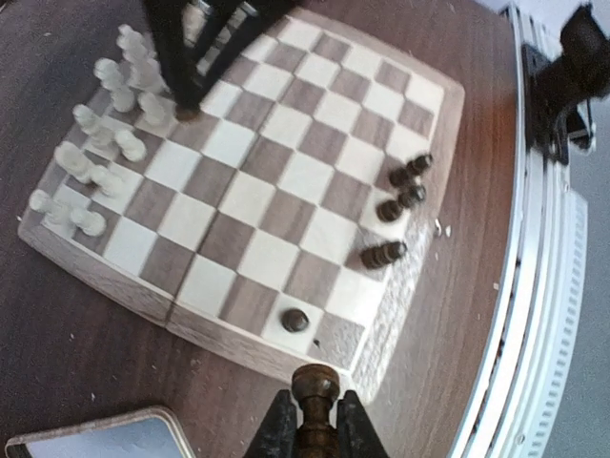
<question>What's the distance from my viewpoint to pixel [540, 243]? [m]</question>
<answer>0.271 m.</answer>
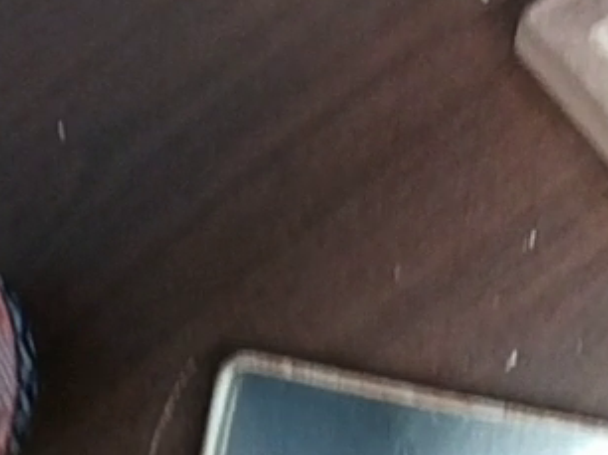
<question>What's the distance from my viewpoint to pixel [157, 328]? [m]</question>
<answer>0.268 m.</answer>
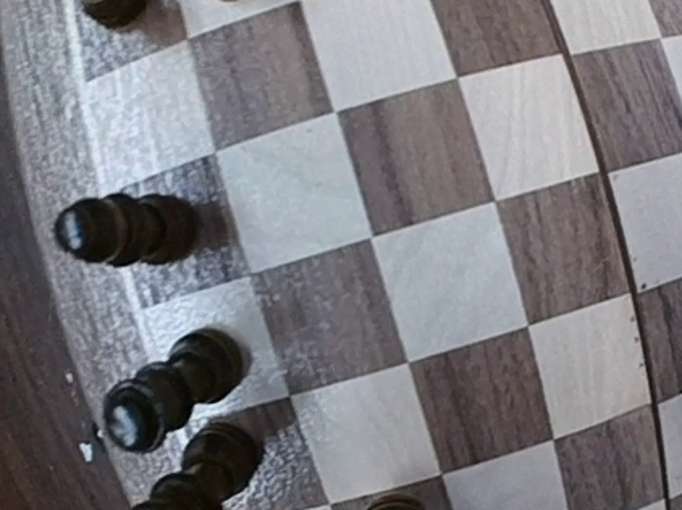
<question>What's the distance from my viewpoint to pixel [676, 181]? [m]</question>
<answer>0.120 m.</answer>
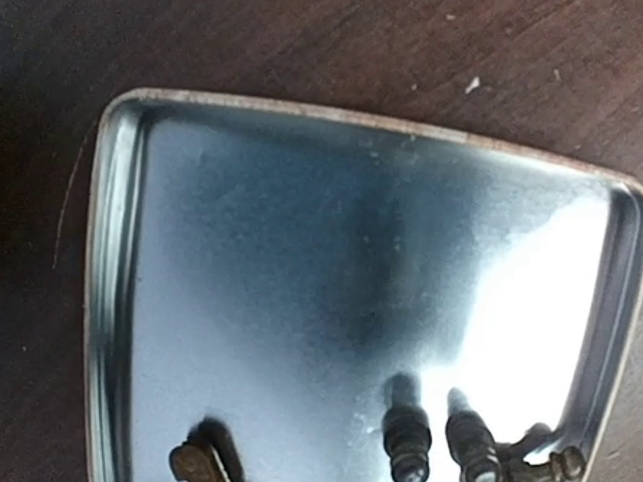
<question>What's the distance from my viewpoint to pixel [2, 208]? [m]</question>
<answer>0.164 m.</answer>
